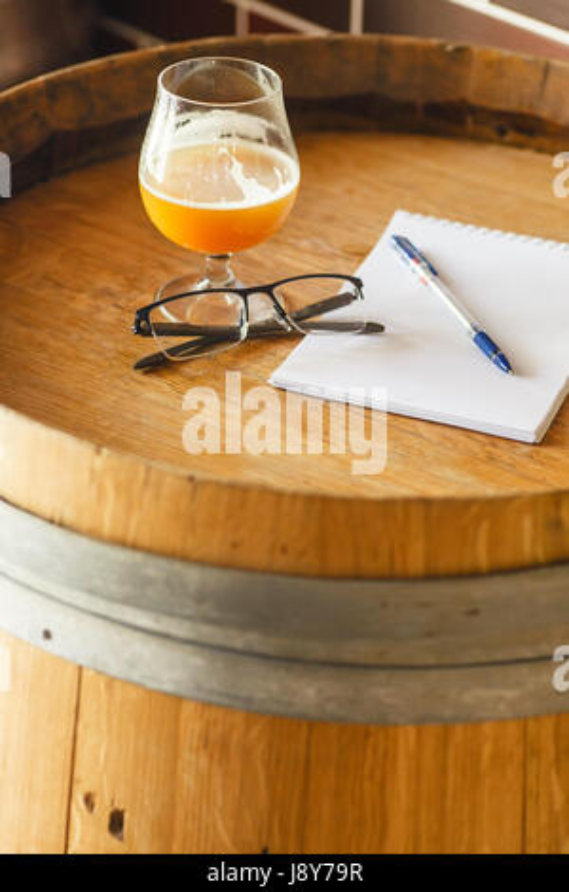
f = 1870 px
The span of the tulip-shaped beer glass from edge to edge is 0.09m.
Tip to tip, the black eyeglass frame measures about 0.13m.
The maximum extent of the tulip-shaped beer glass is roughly 0.14m.
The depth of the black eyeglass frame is 1.09m.
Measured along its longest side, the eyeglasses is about 0.14m.
